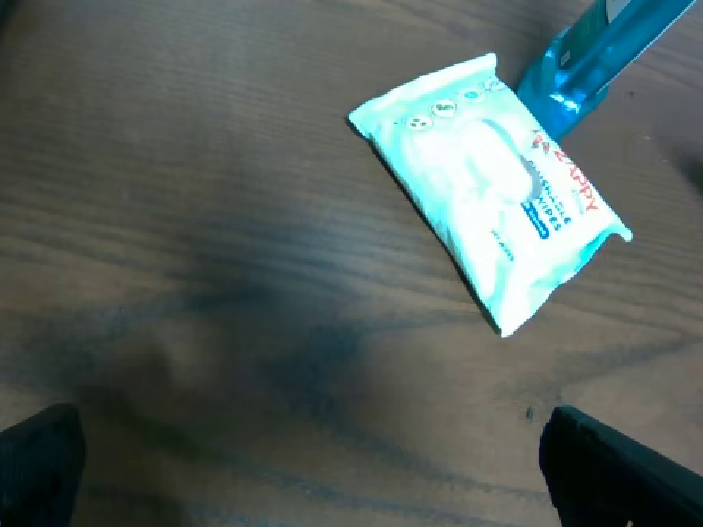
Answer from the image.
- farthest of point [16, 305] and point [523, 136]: point [523, 136]
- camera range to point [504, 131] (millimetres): 226
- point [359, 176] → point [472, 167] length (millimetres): 53
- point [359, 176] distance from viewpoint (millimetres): 235
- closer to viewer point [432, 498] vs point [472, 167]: point [432, 498]
